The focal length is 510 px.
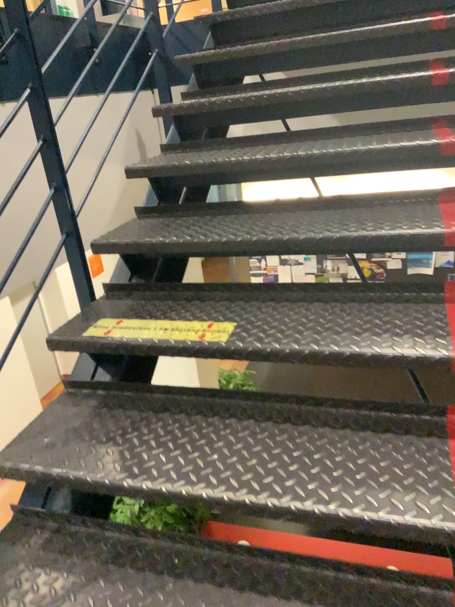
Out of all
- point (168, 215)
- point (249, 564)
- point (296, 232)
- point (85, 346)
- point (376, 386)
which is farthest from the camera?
point (168, 215)

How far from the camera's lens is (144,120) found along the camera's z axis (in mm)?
3699

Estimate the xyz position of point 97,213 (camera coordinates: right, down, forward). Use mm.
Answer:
(-858, -554, 3363)

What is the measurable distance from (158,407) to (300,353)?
0.40 metres

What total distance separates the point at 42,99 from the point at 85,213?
1881 mm

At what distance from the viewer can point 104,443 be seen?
117 centimetres

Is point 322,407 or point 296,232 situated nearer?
point 322,407

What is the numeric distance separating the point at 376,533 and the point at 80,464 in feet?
2.06

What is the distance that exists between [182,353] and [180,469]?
0.92 ft

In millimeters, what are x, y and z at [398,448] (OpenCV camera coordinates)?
(351, 309, 1035)

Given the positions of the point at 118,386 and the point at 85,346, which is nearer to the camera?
the point at 85,346

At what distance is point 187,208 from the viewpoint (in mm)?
1705

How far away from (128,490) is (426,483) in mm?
596

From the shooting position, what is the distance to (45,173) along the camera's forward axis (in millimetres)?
1464

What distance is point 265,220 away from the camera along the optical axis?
1.51m

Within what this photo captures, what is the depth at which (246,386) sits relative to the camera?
1.23 metres

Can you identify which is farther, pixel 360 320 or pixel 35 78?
pixel 35 78

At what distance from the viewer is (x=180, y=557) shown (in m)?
1.06

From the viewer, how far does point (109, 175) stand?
3412 millimetres

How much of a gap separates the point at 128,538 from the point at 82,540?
106 millimetres

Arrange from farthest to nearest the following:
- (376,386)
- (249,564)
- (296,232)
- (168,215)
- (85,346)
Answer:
1. (168,215)
2. (296,232)
3. (85,346)
4. (376,386)
5. (249,564)

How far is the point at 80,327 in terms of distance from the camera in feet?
4.55

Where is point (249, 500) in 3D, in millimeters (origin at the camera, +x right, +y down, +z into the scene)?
(42, 382, 952)
